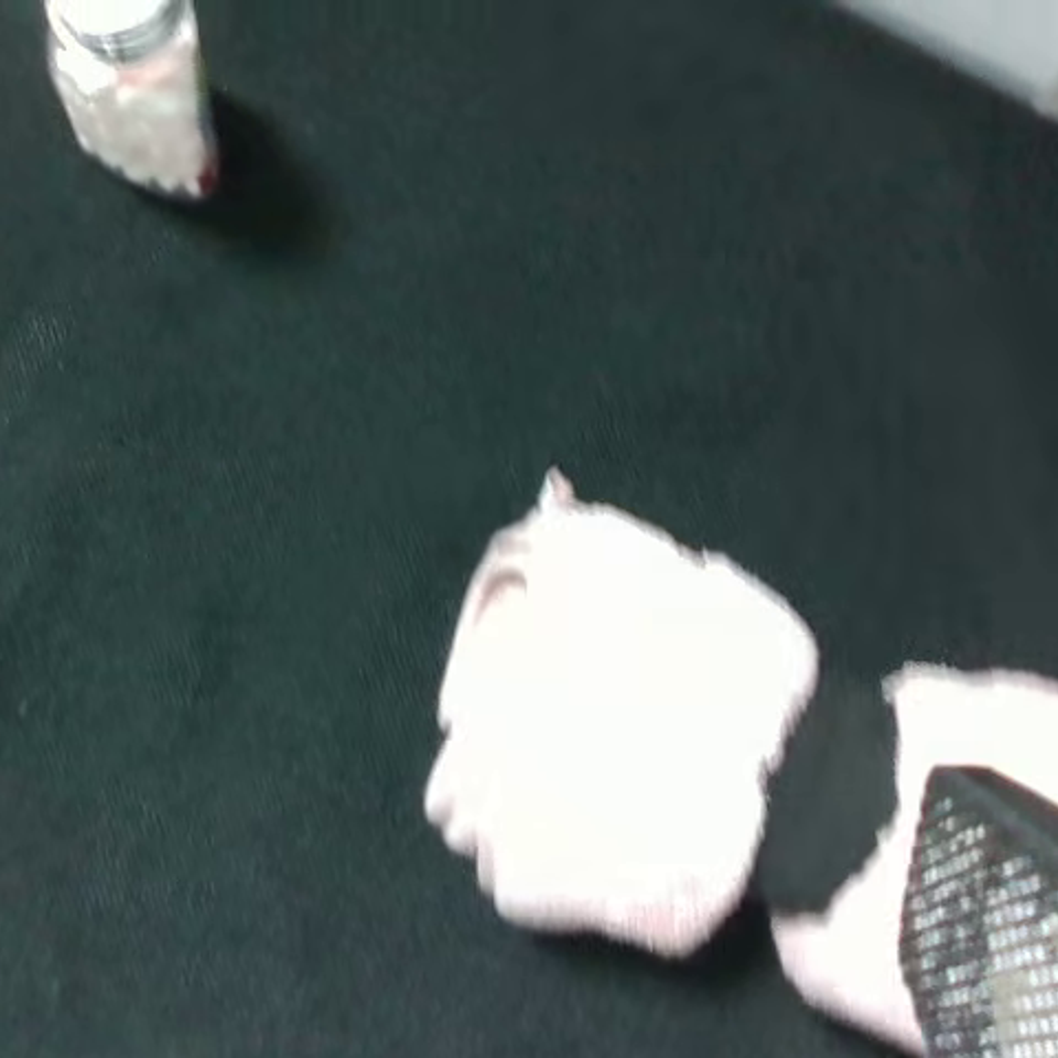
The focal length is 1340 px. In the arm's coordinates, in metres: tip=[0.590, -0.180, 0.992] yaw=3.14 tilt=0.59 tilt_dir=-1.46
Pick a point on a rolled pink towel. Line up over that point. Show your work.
Rolled pink towel: at (620, 730)
Spot straight below the gripper: (406, 816)
Offset right in the image ~ 0.048 m
Offset up in the image ~ 0.020 m
Image right, in the arm's axes = (cos(yaw), sin(yaw)) = (cos(3.14), sin(3.14)) = (-1.000, 0.002)
Image up, in the arm's axes = (-sin(yaw), cos(yaw)) = (-0.002, -1.000)
Move = offset right * image right + offset up * image up = 0.048 * (-1.000, 0.002) + 0.020 * (-0.002, -1.000) = (-0.048, -0.020) m
Target = tip + move = (0.590, -0.180) + (-0.048, -0.020) = (0.542, -0.200) m
Distance to move = sqrt((-0.048)**2 + (-0.020)**2) = 0.052 m
Lined up before moving (within 0.02 m)? 0.052 >= 0.02, so no
